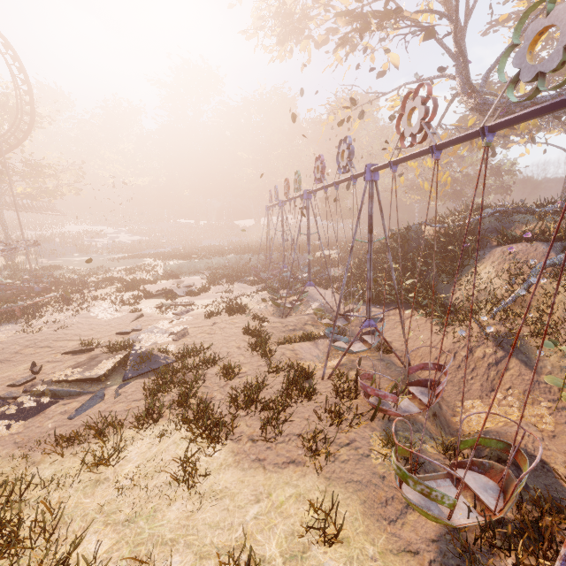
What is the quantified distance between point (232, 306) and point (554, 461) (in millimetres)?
14207

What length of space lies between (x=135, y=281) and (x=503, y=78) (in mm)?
24896

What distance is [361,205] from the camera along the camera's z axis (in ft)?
25.8

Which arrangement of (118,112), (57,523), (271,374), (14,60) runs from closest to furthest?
(57,523) < (271,374) < (14,60) < (118,112)

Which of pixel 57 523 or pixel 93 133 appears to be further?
pixel 93 133

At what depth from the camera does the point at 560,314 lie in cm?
926

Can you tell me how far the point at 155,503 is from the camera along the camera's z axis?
5.11m

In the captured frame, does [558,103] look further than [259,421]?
No

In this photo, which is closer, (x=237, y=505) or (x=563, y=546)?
(x=563, y=546)

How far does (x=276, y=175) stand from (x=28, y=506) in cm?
7916

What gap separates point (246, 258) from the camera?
1299 inches

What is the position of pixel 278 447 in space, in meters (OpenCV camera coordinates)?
(-0.11, 3.63, 6.23)

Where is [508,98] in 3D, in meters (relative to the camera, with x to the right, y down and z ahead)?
(3.26, -2.67, 4.10)

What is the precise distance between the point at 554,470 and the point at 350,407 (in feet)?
12.7

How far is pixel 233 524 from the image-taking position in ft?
15.4

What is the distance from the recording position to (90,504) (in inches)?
203

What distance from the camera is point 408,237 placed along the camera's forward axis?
16719 millimetres

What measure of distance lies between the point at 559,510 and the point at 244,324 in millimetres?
11363

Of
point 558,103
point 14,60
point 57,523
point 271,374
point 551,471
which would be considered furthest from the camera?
point 14,60

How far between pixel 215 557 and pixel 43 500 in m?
3.60

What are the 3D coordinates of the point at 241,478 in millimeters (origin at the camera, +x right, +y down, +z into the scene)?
(-804, 3814, 5535)

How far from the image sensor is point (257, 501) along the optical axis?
5.05 meters

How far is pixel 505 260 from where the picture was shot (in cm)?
1227
